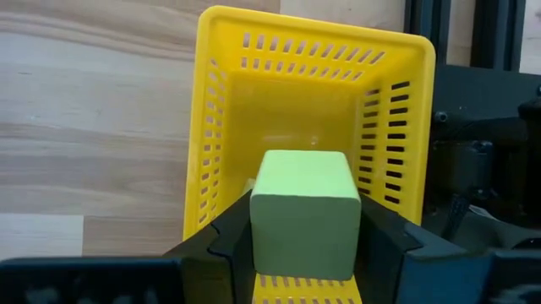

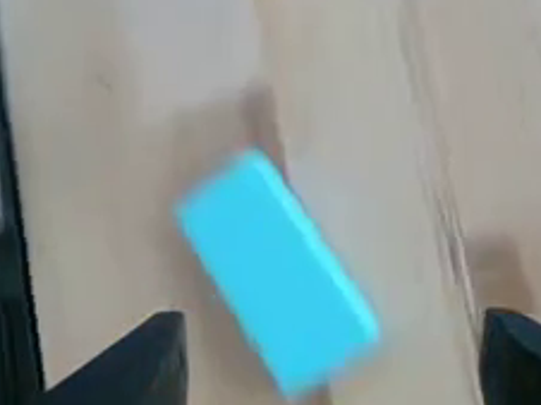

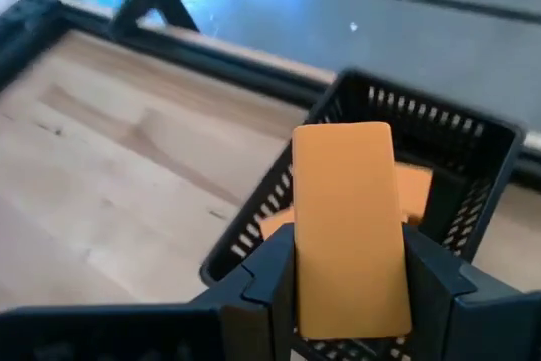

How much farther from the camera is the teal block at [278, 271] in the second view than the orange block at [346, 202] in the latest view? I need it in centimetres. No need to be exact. 12
